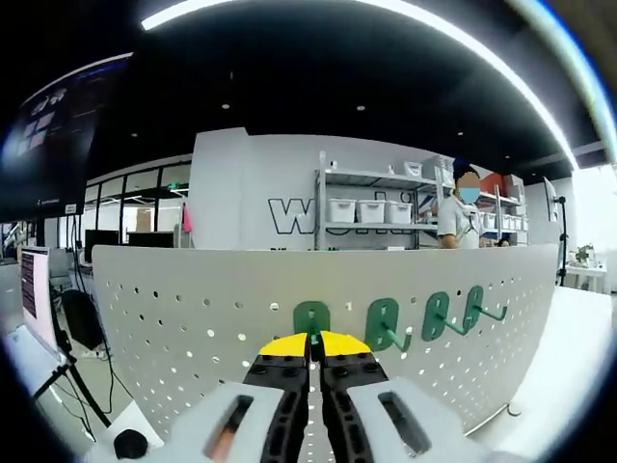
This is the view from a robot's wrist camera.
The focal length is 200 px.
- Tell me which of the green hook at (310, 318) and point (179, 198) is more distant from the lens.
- Point (179, 198).
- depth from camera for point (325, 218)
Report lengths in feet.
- 7.0 feet.
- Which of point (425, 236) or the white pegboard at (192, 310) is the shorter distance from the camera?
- The white pegboard at (192, 310).
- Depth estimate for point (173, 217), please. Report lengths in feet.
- 9.9 feet.
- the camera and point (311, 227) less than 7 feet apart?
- No.
